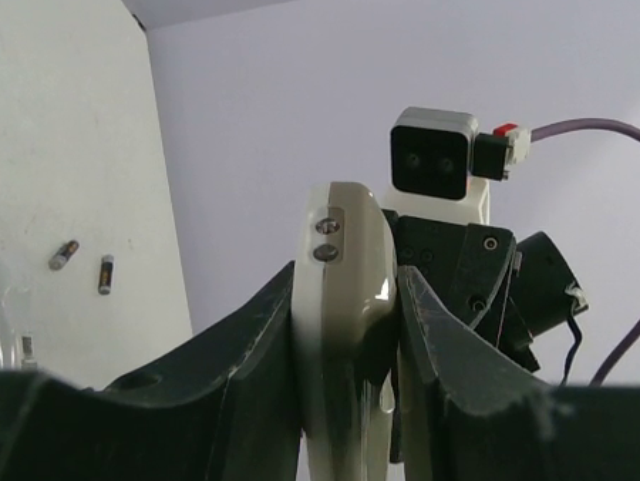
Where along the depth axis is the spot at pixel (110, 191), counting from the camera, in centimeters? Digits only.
62.4
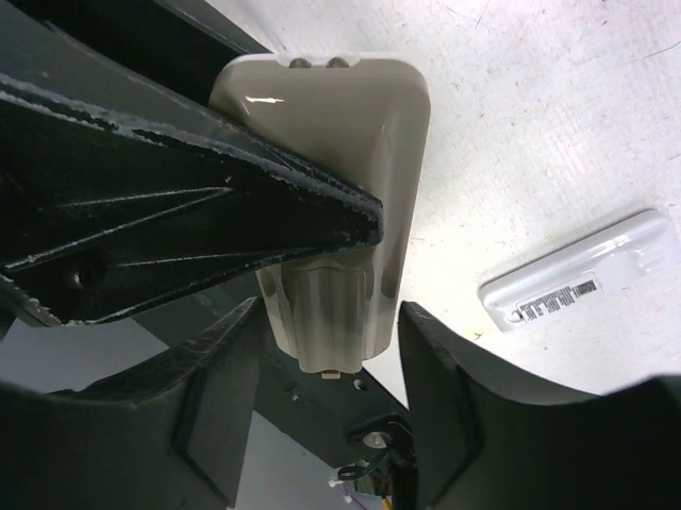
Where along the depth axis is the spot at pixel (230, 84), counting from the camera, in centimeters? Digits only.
8.5
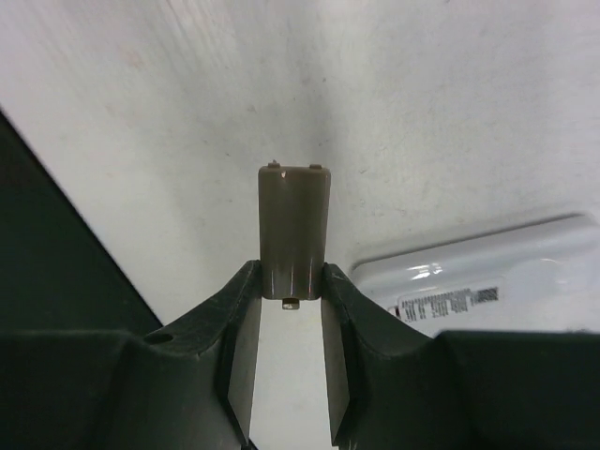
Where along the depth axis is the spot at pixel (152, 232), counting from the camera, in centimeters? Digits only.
20.2
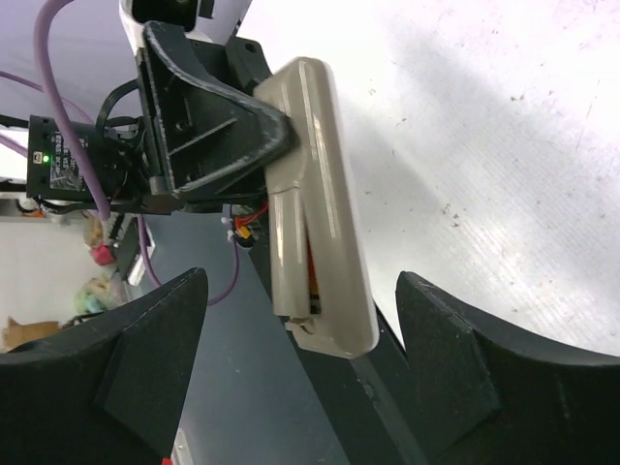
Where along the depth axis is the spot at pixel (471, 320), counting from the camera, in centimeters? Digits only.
9.3
